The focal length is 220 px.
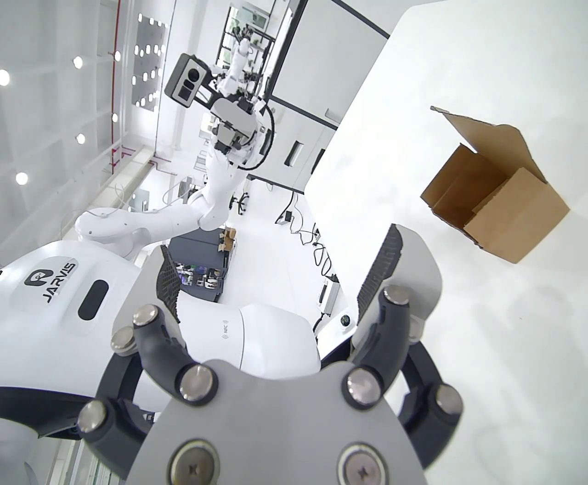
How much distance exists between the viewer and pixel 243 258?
4.27 metres

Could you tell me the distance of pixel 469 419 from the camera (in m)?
0.24

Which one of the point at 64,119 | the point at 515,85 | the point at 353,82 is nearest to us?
the point at 515,85

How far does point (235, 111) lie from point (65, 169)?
635.3cm

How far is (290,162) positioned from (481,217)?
95.6cm

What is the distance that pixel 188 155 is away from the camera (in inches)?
234.20

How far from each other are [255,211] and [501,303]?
409.4 cm

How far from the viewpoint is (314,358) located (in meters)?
0.48

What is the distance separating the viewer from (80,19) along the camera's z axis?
3.62 meters

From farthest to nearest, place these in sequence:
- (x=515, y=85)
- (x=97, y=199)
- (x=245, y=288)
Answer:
1. (x=97, y=199)
2. (x=245, y=288)
3. (x=515, y=85)

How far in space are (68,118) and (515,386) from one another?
6.63 m

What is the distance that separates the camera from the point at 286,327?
507 millimetres

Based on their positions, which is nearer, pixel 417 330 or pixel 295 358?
pixel 417 330

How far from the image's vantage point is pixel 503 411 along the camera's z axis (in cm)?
21.4

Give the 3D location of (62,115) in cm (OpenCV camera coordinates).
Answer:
(-441.7, -235.4, 402.3)

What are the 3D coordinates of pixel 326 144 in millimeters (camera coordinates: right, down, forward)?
(184, -416, 1017)

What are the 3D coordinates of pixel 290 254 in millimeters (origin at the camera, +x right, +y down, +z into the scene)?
(28, 220, 2410)

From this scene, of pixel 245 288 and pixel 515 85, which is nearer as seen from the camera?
pixel 515 85

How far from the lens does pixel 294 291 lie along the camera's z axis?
2120 millimetres

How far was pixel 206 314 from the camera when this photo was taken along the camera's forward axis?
45.0cm

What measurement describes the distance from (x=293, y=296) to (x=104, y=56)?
21.680ft

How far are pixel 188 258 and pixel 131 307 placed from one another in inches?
201.90

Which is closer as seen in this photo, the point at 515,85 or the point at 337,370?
the point at 337,370
